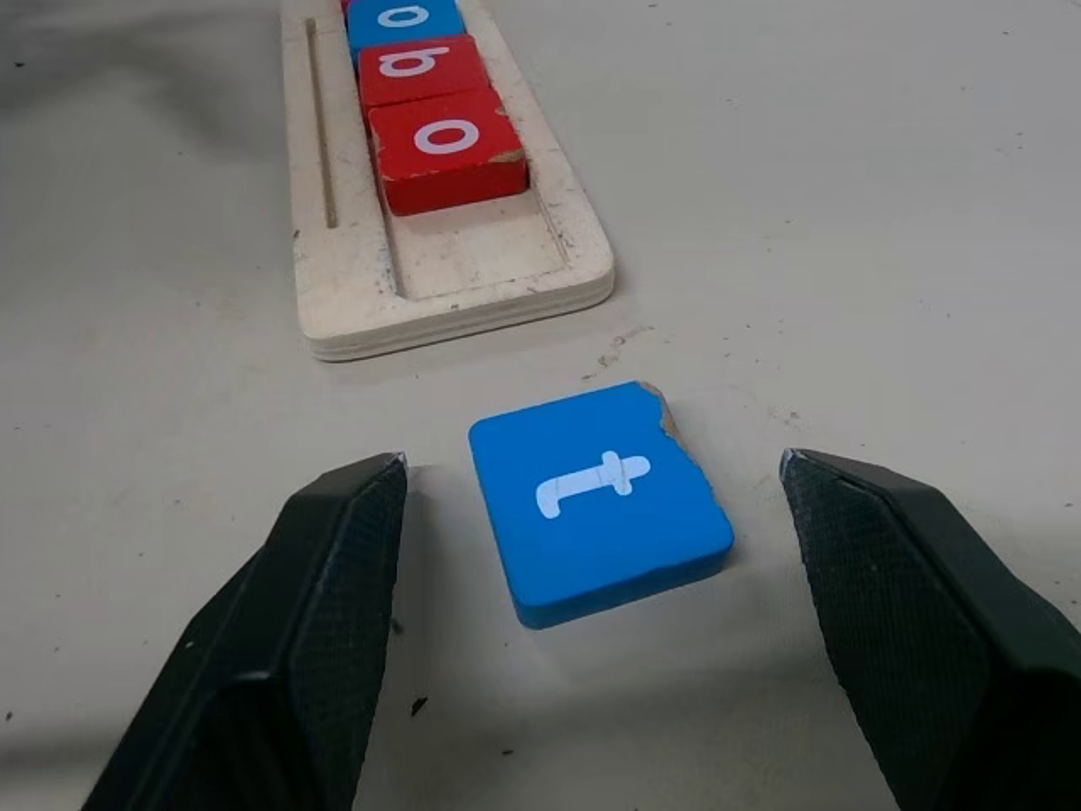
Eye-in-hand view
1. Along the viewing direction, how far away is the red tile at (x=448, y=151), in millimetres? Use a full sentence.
The estimated depth of the red tile at (x=448, y=151) from the camera is 138 mm.
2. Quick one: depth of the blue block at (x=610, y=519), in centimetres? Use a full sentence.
The blue block at (x=610, y=519) lies at roughly 9.0 cm from the camera.
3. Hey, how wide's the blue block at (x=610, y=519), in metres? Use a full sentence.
The true width of the blue block at (x=610, y=519) is 0.030 m.
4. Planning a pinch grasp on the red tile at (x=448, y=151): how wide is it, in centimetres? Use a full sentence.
A gripper closing on the red tile at (x=448, y=151) needs an opening of about 2.9 cm.
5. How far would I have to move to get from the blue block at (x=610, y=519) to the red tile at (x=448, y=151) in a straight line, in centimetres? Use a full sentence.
The distance of the blue block at (x=610, y=519) from the red tile at (x=448, y=151) is about 8.8 cm.
